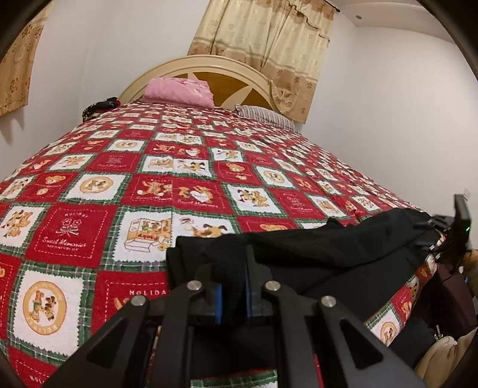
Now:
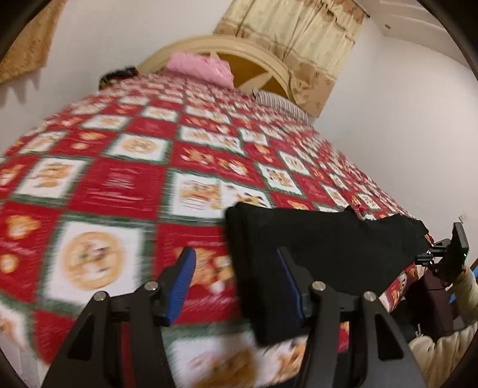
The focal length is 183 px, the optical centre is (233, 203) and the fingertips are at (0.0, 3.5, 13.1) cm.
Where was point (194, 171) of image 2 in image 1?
[147, 207]
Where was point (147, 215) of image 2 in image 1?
[89, 262]
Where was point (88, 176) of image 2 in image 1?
[43, 224]
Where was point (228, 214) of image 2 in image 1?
[167, 255]
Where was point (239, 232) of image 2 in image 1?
[180, 276]
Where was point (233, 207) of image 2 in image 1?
[174, 247]
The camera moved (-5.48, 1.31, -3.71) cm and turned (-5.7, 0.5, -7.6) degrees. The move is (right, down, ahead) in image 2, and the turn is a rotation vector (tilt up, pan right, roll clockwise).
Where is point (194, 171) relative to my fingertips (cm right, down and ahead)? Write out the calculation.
In image 1: (147, 207)
Lens distortion: too large to triangulate
Estimated depth ≈ 24.8 cm
Right of the camera ≈ -5.3 cm
Down from the camera ≈ -4.5 cm
From the fingertips = (right, down, depth) - fingertips = (-5.3, -4.5, 24.8) - (0.0, 3.5, 13.1) = (-5.3, -8.0, 11.7) cm
Would the fingertips close on that exact spot? no
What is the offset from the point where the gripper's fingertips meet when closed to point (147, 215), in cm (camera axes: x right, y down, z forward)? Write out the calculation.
In image 1: (89, 262)
Lens distortion: too large to triangulate
Estimated depth ≈ 16.2 cm
Right of the camera ≈ -8.2 cm
Down from the camera ≈ 1.1 cm
From the fingertips = (right, down, depth) - fingertips = (-8.2, 1.1, 16.2) - (0.0, 3.5, 13.1) = (-8.2, -2.4, 3.1) cm
Would the fingertips close on that exact spot? no
